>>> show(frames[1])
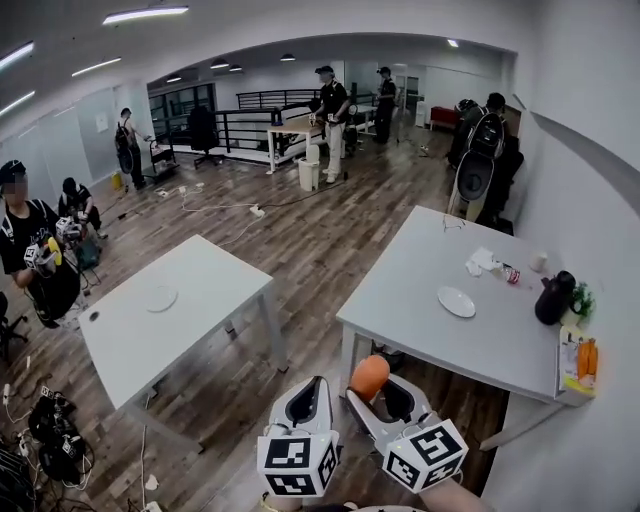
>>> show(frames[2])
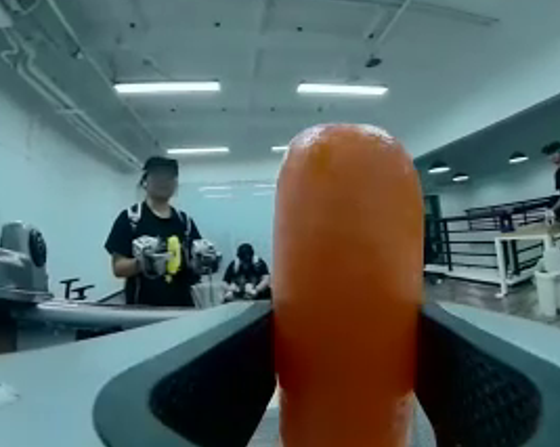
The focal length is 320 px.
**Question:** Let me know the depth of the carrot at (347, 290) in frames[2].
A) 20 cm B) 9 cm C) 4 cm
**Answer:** B

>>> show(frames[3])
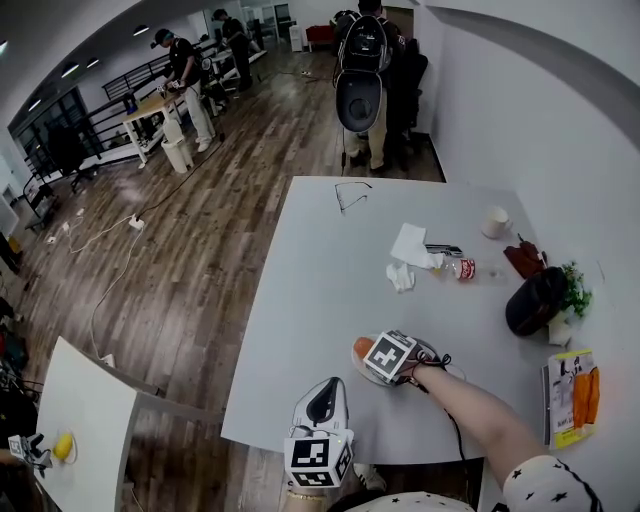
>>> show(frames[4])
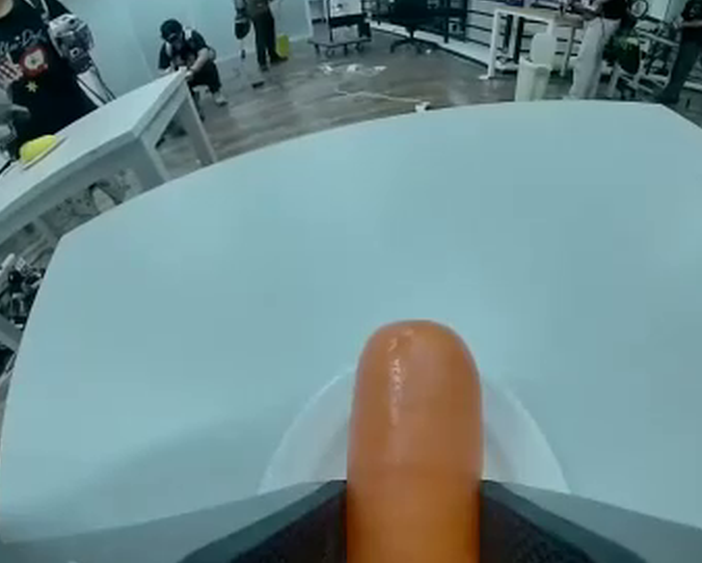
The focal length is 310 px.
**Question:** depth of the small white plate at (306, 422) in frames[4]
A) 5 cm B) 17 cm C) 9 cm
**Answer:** B

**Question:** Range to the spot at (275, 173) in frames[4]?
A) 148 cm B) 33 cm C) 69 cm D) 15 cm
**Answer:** B

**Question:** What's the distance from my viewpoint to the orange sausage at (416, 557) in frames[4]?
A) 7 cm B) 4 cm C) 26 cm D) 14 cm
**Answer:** A

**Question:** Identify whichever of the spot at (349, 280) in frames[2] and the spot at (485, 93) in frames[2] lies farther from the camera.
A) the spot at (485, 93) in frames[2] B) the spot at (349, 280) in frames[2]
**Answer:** A

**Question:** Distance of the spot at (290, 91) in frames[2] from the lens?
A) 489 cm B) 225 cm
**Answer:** A

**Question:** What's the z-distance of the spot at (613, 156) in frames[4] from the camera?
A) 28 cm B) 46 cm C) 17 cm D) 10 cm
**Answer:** A

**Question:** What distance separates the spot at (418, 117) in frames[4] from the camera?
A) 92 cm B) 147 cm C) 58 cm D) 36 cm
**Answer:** D

